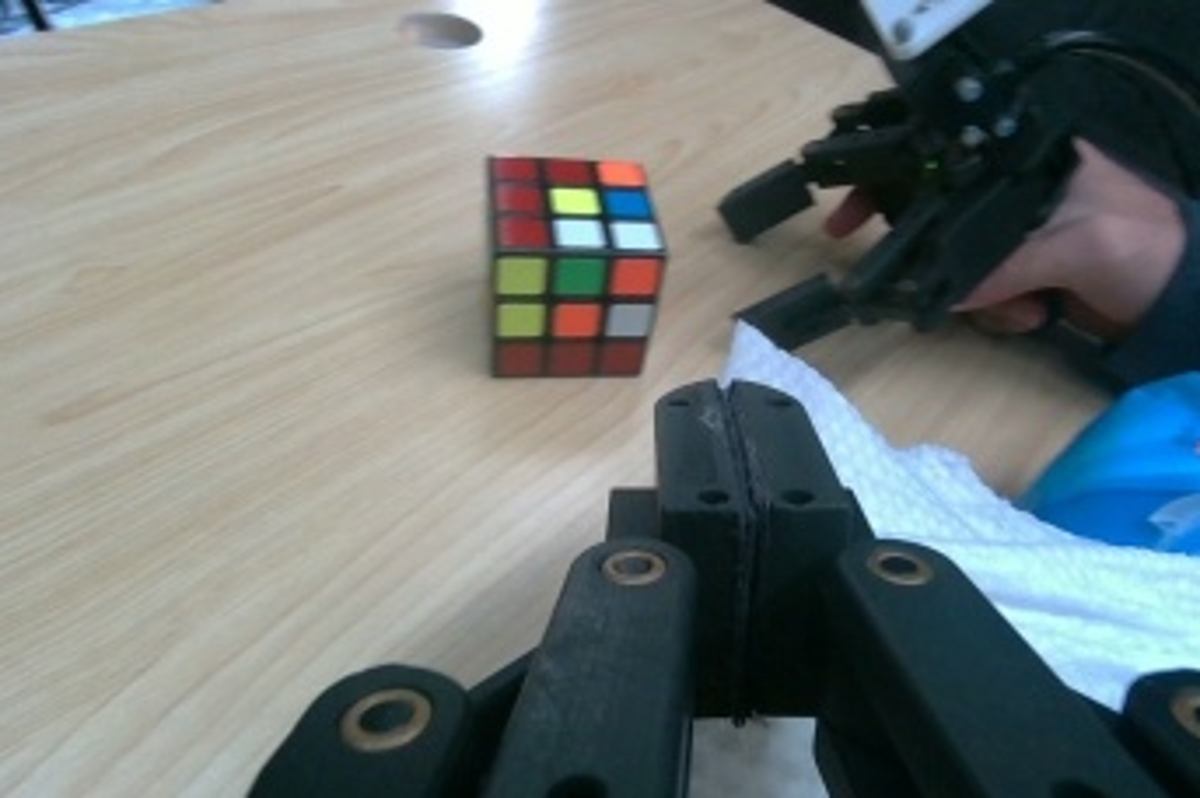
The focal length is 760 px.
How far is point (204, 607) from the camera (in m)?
0.202
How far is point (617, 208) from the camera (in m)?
0.256
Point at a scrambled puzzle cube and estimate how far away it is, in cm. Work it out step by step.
Location: (575, 232)
Opposite edges: (577, 162), (577, 376)
Apparent size = 376 - 162 = 214 px
Real size ≈ 7.5 cm
Depth = focal length × real size / apparent size = 760 × 7.5 / 214 = 26.6 cm
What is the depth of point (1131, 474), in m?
0.202
